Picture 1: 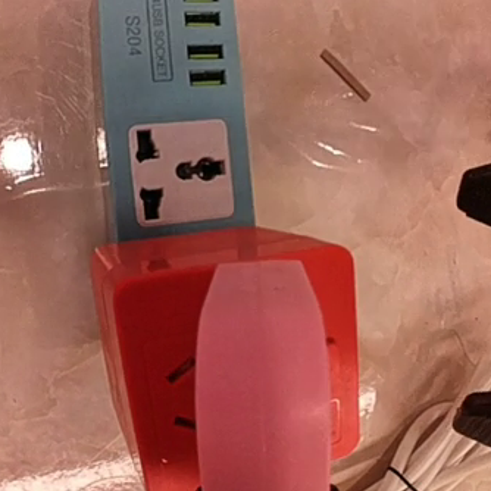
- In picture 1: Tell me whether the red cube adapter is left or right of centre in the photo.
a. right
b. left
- b
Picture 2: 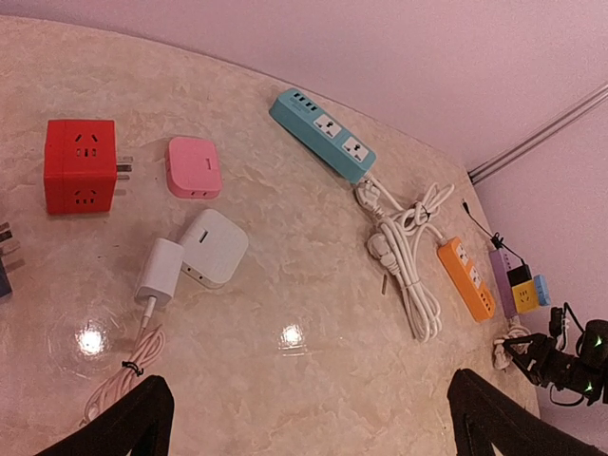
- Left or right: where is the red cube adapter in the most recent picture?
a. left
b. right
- a
